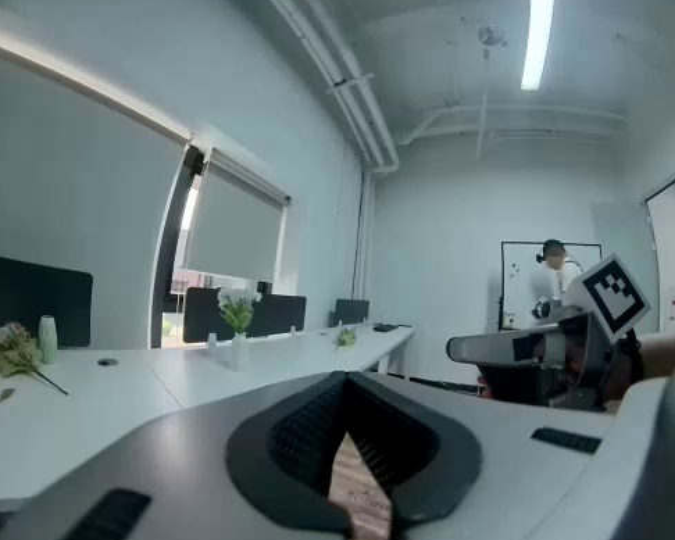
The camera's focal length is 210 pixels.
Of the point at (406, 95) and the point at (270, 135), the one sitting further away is the point at (406, 95).
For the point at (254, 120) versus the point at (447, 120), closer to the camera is the point at (254, 120).
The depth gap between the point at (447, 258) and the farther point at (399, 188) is 0.37 metres.
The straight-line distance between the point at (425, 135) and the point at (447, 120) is 0.38 metres.
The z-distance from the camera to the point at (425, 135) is 2.56 metres.
